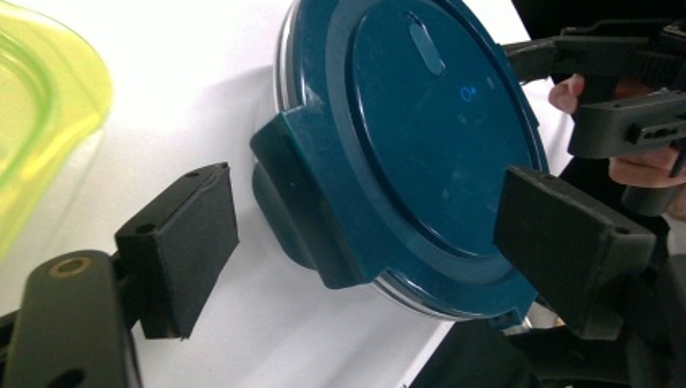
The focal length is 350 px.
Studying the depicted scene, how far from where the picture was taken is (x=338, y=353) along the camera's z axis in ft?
0.521

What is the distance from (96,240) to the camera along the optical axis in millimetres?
115

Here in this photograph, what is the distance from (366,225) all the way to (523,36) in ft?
1.387

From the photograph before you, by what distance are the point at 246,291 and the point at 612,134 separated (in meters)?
0.163

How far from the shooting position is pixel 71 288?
0.197 feet

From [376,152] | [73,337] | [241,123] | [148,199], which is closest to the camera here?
[73,337]

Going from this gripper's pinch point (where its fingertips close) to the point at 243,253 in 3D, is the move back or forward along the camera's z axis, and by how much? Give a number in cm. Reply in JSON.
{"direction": "forward", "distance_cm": 3.7}

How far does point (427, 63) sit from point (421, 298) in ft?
0.286

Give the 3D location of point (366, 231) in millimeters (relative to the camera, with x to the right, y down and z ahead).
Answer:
(6, 10, 96)

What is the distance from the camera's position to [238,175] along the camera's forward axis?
15.3 centimetres

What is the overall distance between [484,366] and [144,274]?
32.7cm

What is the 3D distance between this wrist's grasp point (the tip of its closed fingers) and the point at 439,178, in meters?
0.031

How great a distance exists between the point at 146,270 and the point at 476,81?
0.146 meters

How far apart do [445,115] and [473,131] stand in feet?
0.055

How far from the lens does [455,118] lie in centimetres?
13.7

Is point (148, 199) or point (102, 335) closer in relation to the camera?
point (102, 335)

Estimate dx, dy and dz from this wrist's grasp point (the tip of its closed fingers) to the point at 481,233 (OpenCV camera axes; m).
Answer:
(0.043, 0.018, 0.012)

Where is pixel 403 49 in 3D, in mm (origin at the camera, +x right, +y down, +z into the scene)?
(22, -53, 129)

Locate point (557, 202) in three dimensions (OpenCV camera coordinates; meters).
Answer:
(0.050, 0.002, 0.081)

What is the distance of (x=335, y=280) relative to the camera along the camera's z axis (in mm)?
98

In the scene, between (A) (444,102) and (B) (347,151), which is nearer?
(B) (347,151)

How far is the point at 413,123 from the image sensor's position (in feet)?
0.393

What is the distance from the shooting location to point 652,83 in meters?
0.195

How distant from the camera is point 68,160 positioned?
0.381 ft

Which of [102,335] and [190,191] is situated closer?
[102,335]

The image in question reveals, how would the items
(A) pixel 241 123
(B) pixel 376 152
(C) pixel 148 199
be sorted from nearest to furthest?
(B) pixel 376 152, (C) pixel 148 199, (A) pixel 241 123

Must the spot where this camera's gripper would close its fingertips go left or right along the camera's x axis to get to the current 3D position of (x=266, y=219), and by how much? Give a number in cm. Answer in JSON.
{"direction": "left", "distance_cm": 3.8}
